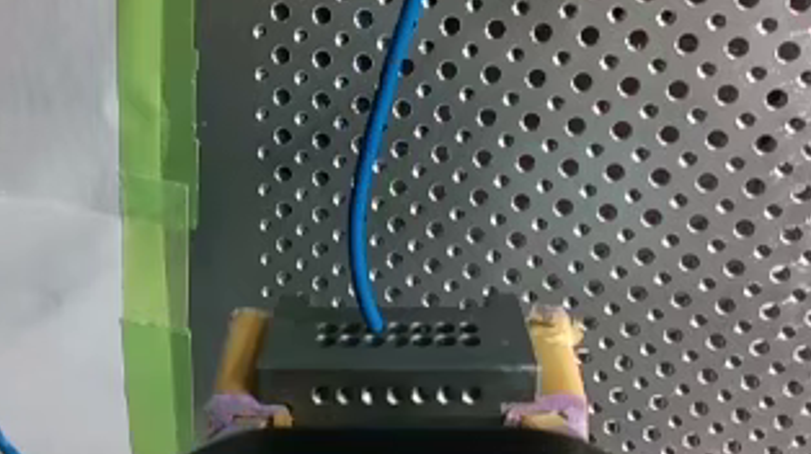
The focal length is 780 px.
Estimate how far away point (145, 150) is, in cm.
39.8
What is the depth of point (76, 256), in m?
0.436
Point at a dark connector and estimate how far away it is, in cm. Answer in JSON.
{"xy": [383, 390], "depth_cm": 9.3}
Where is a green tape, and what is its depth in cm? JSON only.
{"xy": [156, 153], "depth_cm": 39.8}
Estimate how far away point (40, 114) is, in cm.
40.1
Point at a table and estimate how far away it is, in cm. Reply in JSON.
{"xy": [639, 215], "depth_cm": 35.7}
